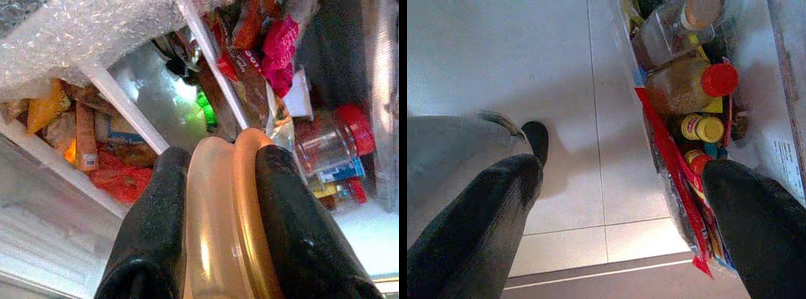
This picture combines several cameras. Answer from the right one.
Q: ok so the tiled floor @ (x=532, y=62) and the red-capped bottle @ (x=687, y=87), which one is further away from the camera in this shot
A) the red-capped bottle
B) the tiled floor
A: B)
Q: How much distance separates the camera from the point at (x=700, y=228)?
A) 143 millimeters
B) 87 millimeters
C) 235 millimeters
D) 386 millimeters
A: D)
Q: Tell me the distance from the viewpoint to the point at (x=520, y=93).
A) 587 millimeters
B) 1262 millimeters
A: A)
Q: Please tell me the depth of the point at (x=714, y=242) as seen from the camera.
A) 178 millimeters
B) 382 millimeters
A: B)
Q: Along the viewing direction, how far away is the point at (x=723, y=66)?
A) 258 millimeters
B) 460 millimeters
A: A)
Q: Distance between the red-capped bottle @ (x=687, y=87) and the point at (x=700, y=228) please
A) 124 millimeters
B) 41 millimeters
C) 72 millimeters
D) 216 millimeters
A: D)
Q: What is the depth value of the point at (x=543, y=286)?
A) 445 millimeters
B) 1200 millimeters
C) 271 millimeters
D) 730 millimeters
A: D)
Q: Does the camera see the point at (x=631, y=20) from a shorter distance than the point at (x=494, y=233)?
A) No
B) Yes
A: A)
